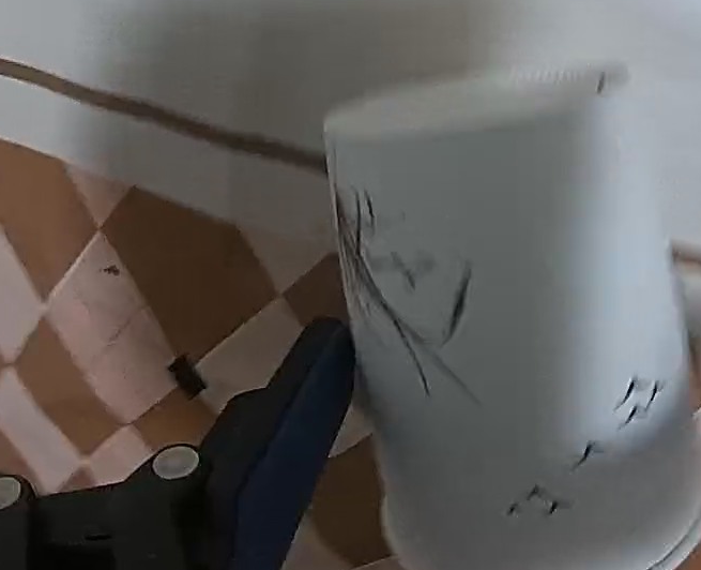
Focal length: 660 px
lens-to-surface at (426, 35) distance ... 151 mm
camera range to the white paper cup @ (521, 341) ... 99 mm
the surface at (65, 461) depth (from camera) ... 321 mm
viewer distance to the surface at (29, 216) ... 231 mm
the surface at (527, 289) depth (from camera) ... 96 mm
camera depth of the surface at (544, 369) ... 100 mm
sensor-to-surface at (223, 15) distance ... 165 mm
